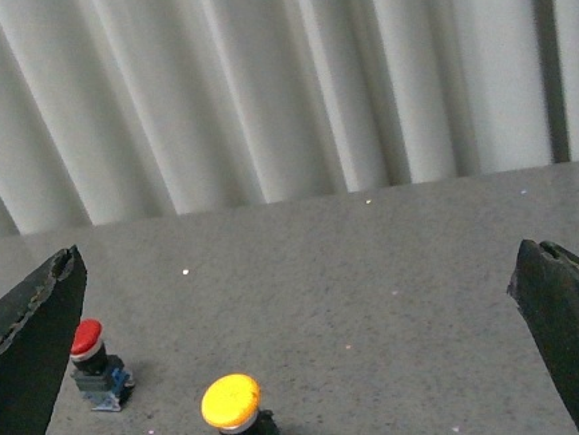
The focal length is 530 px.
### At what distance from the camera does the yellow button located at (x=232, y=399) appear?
33.2 centimetres

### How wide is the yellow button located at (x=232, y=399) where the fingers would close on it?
3.7 centimetres

